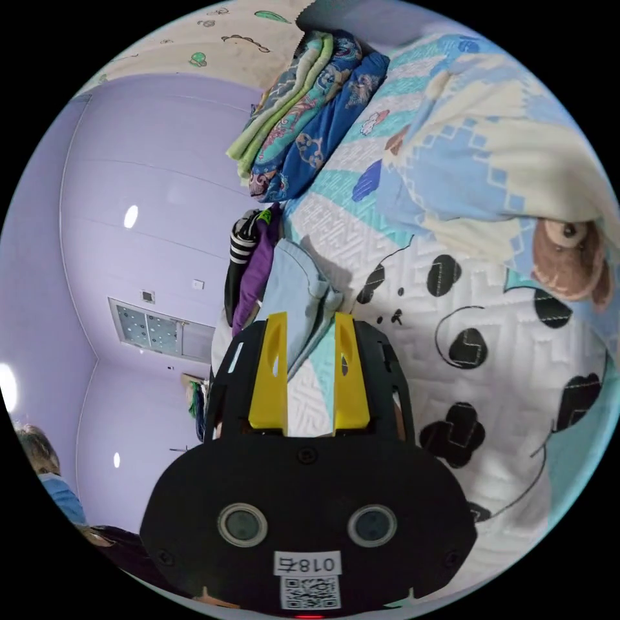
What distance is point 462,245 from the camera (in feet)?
0.254

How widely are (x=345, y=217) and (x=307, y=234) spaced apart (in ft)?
0.348

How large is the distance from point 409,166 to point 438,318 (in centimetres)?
9.0

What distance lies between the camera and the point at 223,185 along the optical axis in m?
0.938

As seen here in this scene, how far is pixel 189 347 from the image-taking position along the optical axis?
1.969 metres

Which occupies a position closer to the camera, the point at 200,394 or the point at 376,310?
the point at 376,310

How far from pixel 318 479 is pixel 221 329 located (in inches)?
26.11

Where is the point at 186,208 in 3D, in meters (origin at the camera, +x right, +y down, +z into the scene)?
(-0.879, -0.754, 0.962)

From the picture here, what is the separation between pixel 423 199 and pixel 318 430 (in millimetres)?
203

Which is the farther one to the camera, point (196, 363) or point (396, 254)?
point (196, 363)

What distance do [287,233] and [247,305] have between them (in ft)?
0.656

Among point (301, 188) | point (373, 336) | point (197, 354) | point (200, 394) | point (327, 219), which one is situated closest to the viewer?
point (373, 336)

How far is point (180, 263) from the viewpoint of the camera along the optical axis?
4.023 feet

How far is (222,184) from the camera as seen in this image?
3.062 feet

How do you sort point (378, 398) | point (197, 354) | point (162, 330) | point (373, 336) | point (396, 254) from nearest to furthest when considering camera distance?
point (378, 398) → point (373, 336) → point (396, 254) → point (162, 330) → point (197, 354)

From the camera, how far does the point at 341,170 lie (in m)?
0.245

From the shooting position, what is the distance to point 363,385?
0.072 metres

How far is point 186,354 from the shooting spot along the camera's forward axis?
205.7 centimetres

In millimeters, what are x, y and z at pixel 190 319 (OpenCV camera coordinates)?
(-1283, 33, 1660)

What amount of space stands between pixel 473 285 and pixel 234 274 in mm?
437

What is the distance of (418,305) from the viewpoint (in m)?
0.105

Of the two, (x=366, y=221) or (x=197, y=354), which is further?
(x=197, y=354)

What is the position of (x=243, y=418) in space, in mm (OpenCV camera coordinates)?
(-26, 39, 60)
